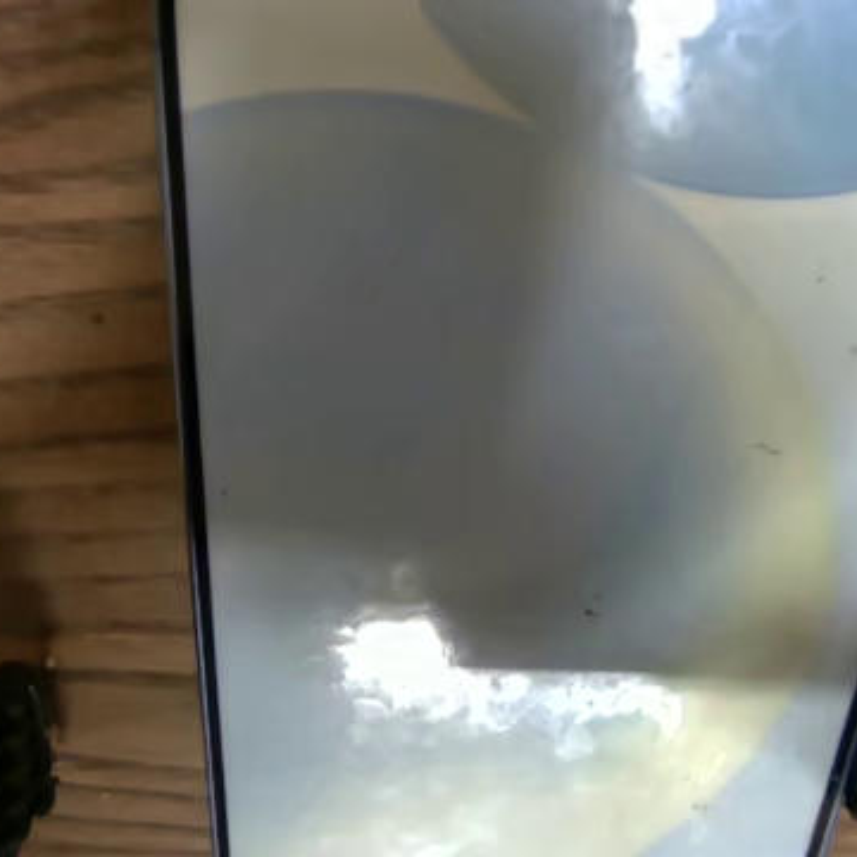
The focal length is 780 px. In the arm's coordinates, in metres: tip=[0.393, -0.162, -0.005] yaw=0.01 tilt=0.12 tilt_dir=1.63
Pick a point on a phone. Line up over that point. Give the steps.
Phone: at (470, 739)
Spot straight below the gripper: (415, 703)
Error right in the picture ~ 0.007 m
Error up in the picture ~ -0.004 m
Picture right, in the arm's axes = (cos(yaw), sin(yaw)) = (cos(0.01), sin(0.01)) = (1.000, 0.010)
Picture up, in the arm's axes = (-sin(yaw), cos(yaw)) = (-0.010, 1.000)
Move = error right * picture right + error up * picture up = 0.007 * (1.000, 0.010) + (-0.004) * (-0.010, 1.000) = (0.007, -0.004) m
New position = tip + move = (0.393, -0.162) + (0.007, -0.004) = (0.400, -0.166) m
Distance to move = sqrt(0.007**2 + (-0.004)**2) = 0.008 m
Lined up before the move (within 0.02 m)? 0.008 < 0.02, so yes
